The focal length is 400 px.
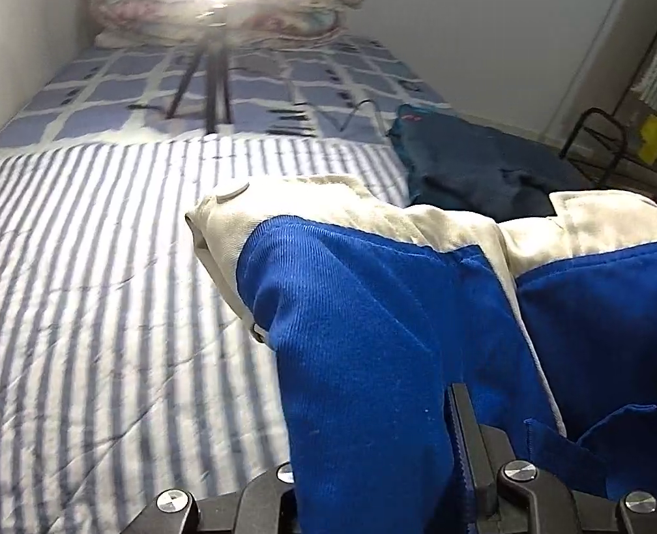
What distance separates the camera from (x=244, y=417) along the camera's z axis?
0.253 meters

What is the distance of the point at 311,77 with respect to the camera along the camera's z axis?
0.852 meters

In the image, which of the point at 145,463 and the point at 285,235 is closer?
the point at 285,235

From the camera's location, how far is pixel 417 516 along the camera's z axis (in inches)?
2.75

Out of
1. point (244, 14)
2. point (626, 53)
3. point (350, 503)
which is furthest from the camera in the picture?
point (626, 53)

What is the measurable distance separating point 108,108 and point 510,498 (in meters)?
0.726

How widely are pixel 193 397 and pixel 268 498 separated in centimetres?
20.5

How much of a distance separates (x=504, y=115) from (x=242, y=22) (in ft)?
4.857

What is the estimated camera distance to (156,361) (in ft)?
0.879

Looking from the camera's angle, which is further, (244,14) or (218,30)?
(244,14)

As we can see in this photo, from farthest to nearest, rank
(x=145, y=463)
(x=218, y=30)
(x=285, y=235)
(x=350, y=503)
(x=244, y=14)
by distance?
(x=244, y=14), (x=218, y=30), (x=145, y=463), (x=285, y=235), (x=350, y=503)

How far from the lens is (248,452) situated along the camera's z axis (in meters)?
0.234

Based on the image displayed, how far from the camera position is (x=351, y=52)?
45.27 inches

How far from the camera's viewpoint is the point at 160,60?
2.588 feet

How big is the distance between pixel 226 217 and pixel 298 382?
0.068 meters

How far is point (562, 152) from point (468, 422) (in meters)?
2.158

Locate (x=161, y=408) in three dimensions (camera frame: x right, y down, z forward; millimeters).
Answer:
(-116, 91, 243)

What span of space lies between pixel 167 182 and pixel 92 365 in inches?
9.77

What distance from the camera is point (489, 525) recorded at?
6.1cm

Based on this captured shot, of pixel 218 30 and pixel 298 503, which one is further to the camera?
pixel 218 30

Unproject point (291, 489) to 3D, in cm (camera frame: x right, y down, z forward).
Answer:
(-1.0, 4.6, 7.5)

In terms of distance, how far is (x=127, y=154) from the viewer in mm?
466

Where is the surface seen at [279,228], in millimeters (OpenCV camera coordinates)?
(-15, -12, 120)
